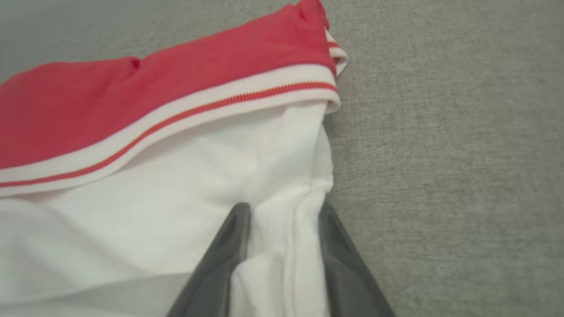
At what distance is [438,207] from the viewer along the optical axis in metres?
0.086

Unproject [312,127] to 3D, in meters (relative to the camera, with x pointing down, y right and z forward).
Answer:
(-0.011, 0.010, 0.098)

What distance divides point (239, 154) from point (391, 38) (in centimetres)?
9.4

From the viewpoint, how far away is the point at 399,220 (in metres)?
0.086

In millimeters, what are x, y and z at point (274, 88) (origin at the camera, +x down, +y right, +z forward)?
(-26, -3, 104)

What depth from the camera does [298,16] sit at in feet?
0.414

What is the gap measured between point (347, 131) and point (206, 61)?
0.220 feet

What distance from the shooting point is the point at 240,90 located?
0.106m

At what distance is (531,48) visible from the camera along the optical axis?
4.69 inches

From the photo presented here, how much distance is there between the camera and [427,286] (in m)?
0.075

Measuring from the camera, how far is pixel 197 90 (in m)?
0.110

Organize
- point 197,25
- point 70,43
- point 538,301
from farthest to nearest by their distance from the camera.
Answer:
point 70,43 → point 197,25 → point 538,301

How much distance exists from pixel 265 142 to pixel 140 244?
2.37 inches

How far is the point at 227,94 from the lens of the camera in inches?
4.17

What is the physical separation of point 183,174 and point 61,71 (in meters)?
0.091

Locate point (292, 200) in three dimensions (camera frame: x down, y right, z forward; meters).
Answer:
(0.015, 0.004, 0.097)

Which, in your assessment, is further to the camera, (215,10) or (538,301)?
(215,10)

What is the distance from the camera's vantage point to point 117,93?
0.405ft

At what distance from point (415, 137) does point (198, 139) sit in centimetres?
8.3

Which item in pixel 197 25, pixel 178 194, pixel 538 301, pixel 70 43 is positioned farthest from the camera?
pixel 70 43

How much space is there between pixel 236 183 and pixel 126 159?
0.047 metres

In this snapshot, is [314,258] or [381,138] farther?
[381,138]

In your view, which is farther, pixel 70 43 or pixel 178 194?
pixel 70 43
